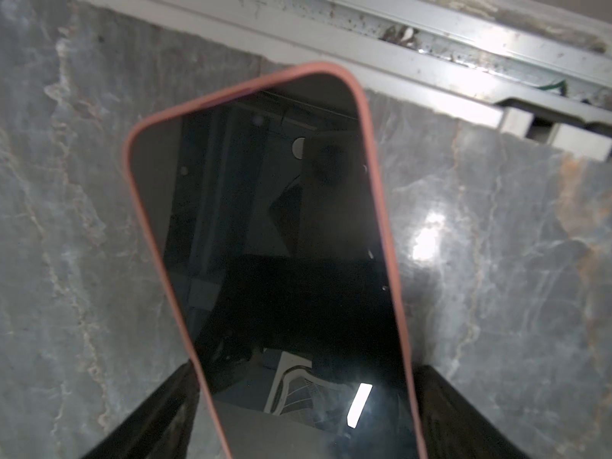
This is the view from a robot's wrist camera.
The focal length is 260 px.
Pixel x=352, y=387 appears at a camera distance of 90 millimetres.
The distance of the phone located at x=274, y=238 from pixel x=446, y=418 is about 69 millimetres.
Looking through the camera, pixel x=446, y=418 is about 72 millimetres away.
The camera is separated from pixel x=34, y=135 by 91 millimetres.
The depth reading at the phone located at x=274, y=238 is 82 millimetres.
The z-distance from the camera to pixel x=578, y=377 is 90 millimetres.
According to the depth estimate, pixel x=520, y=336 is 89 millimetres from the camera.
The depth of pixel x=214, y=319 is 91 millimetres.
